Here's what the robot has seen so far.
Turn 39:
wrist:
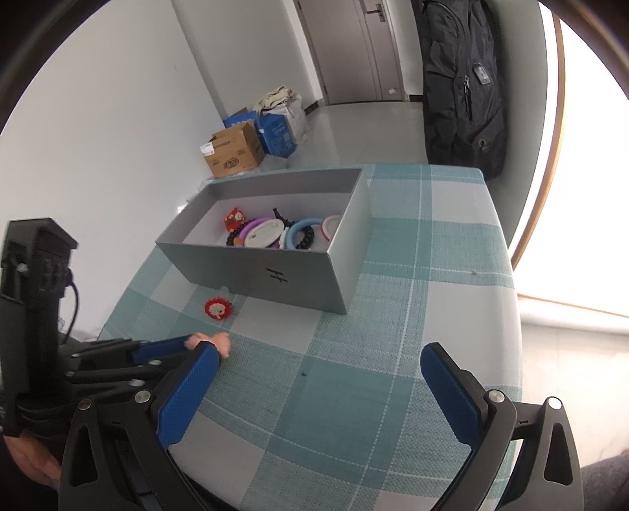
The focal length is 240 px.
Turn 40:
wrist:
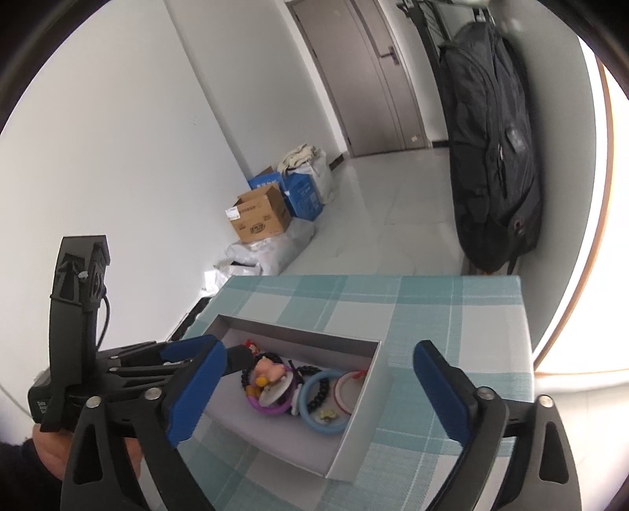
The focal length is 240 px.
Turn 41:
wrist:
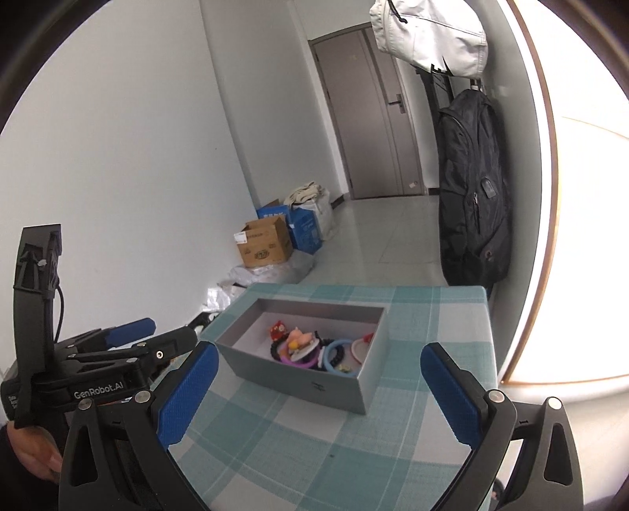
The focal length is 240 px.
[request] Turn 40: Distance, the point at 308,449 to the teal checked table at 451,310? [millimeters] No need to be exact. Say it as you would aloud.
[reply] One hundred eighty-eight millimetres.
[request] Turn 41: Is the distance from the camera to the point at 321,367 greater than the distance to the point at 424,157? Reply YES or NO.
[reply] NO.
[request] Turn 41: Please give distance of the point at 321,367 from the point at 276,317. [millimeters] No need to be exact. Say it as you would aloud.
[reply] One hundred ten millimetres.
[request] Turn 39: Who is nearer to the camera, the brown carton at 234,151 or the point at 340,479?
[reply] The point at 340,479.
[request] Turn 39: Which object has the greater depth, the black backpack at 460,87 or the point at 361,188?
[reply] The black backpack at 460,87.
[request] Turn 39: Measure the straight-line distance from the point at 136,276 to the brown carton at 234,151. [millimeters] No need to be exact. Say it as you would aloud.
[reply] Nine hundred eighty millimetres.
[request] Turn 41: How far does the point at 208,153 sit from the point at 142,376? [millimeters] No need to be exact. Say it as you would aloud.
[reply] One thousand three hundred sixty-two millimetres.
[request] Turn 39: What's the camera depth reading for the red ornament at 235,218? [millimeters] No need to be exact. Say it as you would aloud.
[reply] Two hundred sixty-one millimetres.
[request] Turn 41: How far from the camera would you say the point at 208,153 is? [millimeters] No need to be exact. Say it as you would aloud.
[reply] One thousand one hundred twenty-one millimetres.
